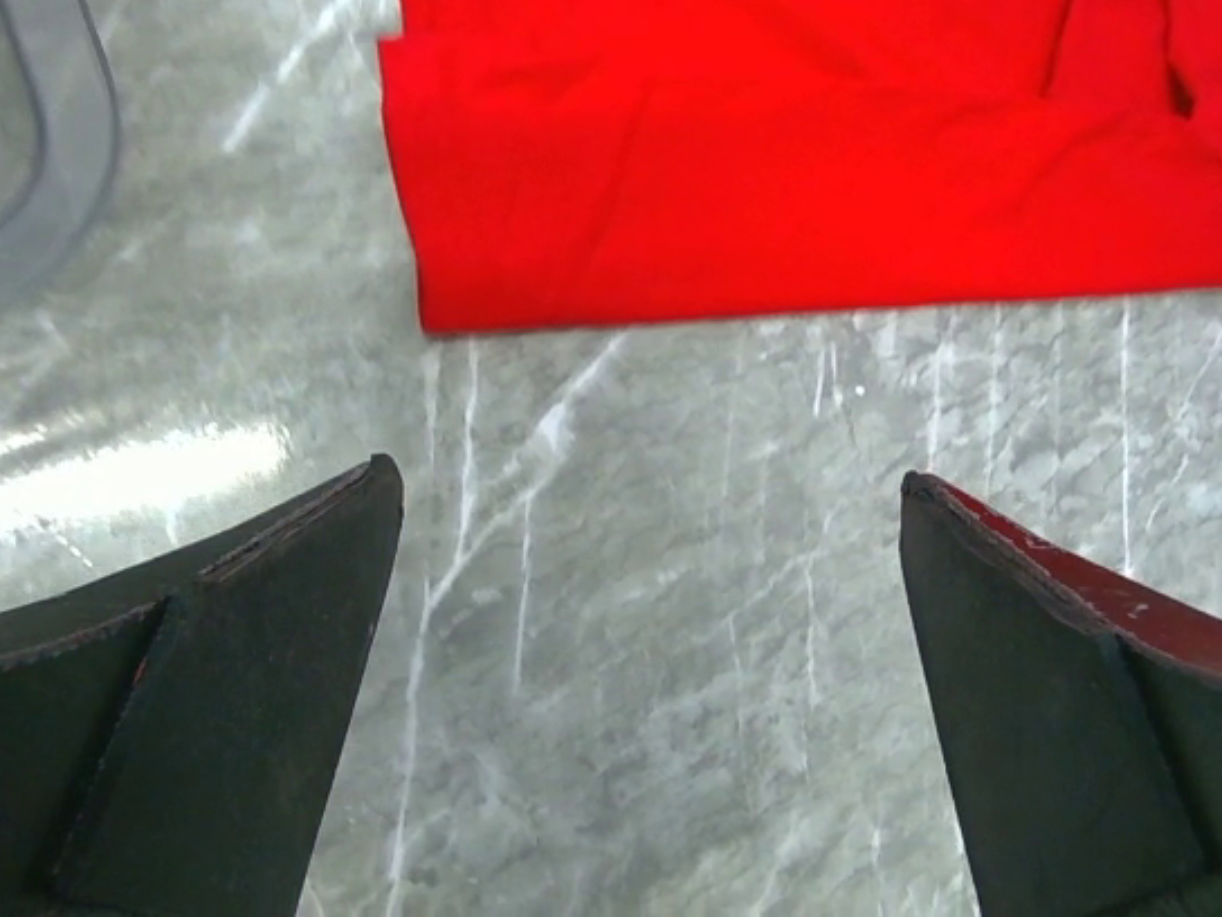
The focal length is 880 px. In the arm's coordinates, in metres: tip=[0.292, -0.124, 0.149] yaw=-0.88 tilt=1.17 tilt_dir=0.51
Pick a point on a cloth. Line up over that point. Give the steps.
Cloth: pixel (708, 75)
Spot straight below the gripper: (486, 539)
Gap right in the picture ≈ 0.068 m
Gap up in the picture ≈ 0.173 m
Picture right, in the arm's axes = (cos(yaw), sin(yaw)) = (cos(-0.88), sin(-0.88)) = (0.637, -0.771)
Picture up, in the arm's axes = (-sin(yaw), cos(yaw)) = (0.771, 0.637)
Move = gap right · picture right + gap up · picture up = 0.068 · (0.637, -0.771) + 0.173 · (0.771, 0.637) = (0.177, 0.058) m
New position = tip + move = (0.292, -0.124) + (0.177, 0.058) = (0.469, -0.066) m
Distance to move = √(0.177² + 0.058²) = 0.186 m
Lined up already (within 0.02 m)? 0.186 ≥ 0.02, so no
